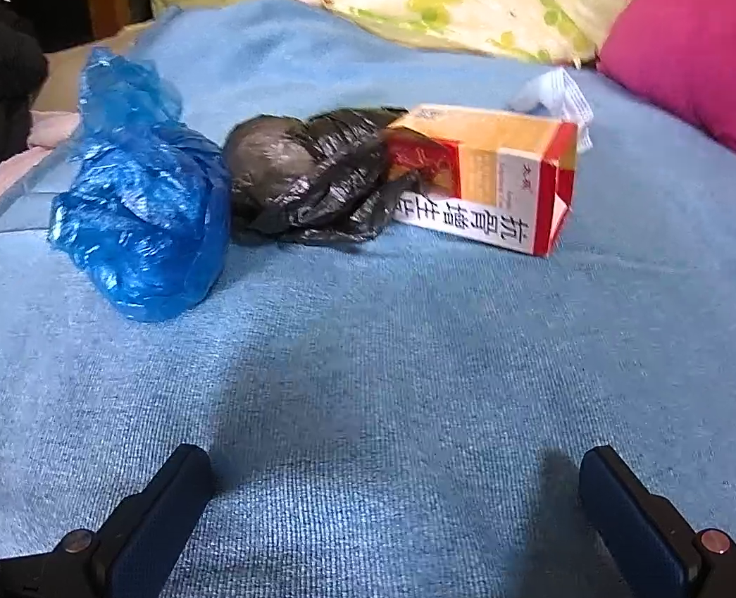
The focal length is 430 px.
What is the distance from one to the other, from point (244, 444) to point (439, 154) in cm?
13.4

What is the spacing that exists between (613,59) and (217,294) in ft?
2.163

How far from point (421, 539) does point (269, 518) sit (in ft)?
0.127

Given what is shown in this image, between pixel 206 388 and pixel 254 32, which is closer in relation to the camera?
pixel 206 388

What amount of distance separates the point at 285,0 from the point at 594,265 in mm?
512

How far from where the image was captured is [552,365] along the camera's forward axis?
5.30 inches

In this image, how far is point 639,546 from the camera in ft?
0.208

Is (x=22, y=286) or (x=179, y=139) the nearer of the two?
(x=179, y=139)

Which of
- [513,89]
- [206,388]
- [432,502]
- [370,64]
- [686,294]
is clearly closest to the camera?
[432,502]

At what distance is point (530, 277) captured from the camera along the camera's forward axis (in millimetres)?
169

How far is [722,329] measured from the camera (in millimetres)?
141

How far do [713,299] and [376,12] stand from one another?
0.677m

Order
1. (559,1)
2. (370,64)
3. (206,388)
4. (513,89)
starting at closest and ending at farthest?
(206,388)
(513,89)
(370,64)
(559,1)

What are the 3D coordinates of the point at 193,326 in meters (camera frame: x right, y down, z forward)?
(-0.063, 0.009, 0.148)

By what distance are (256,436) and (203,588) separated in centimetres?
4.6

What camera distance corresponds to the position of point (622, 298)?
0.516 ft

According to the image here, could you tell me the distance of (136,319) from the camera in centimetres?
14.3

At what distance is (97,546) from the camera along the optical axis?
0.194ft

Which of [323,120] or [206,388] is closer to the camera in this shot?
[206,388]

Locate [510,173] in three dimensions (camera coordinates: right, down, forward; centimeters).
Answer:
(5.6, -5.0, 16.1)

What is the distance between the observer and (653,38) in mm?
409

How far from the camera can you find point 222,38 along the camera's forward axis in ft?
1.370

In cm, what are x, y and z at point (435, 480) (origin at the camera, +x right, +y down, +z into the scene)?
(1.7, 4.7, 10.5)
